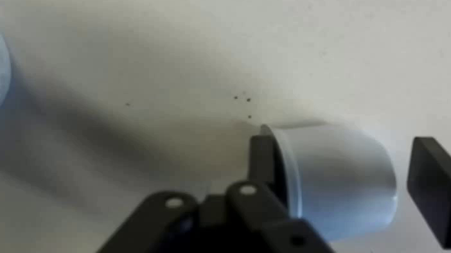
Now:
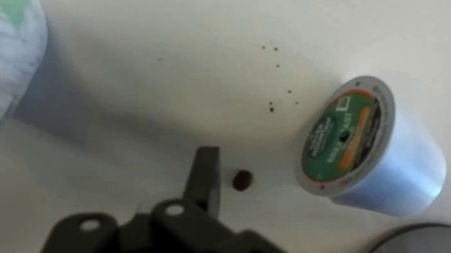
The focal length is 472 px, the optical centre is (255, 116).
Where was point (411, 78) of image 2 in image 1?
[384, 131]
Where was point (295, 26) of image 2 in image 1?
[269, 76]
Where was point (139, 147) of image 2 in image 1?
[103, 190]
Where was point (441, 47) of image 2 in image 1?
[415, 103]
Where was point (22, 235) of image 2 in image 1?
out of view
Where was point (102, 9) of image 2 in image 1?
[69, 50]
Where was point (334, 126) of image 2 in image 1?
moved
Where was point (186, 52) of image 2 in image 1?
[156, 97]
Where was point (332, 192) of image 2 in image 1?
moved
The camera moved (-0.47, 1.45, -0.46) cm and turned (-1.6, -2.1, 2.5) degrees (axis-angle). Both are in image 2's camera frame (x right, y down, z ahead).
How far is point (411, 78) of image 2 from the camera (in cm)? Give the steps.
Same point in image 1: (384, 131)
Lens distortion: small
With the camera's turn undone = (384, 131) rotated by (1.6, 2.1, -2.5) degrees = (403, 112)
Disparity in y = 112 − 78 = 34 px
Pixels from centre = 112 − 116 = -4 px
Depth = (focal length × move down − pixels from centre × move ahead) / disparity = (472 × 1.45 − (-4) × (-0.46)) / 34 = (684.4 − 1.84) / 34 = 682.56 / 34 = 20.1 cm
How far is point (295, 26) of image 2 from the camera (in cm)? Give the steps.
Same point in image 1: (269, 76)
Lens distortion: small
With the camera's turn undone = (269, 76) rotated by (1.6, 2.1, -2.5) degrees = (284, 62)
Disparity in y = 62 − 26 = 36 px
Pixels from centre = 62 − 116 = -54 px
Depth = (focal length × move down − pixels from centre × move ahead) / disparity = (472 × 1.45 − (-54) × (-0.46)) / 36 = (684.4 − 24.84) / 36 = 659.56 / 36 = 18.3 cm
